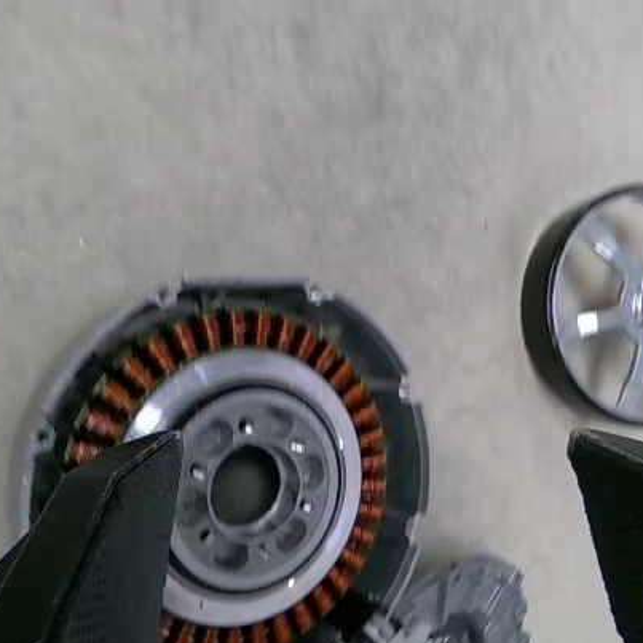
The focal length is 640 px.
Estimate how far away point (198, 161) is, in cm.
14.7
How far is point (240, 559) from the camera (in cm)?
13.2
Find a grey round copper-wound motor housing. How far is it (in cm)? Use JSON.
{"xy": [227, 497], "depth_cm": 13.7}
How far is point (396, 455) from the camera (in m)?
0.156
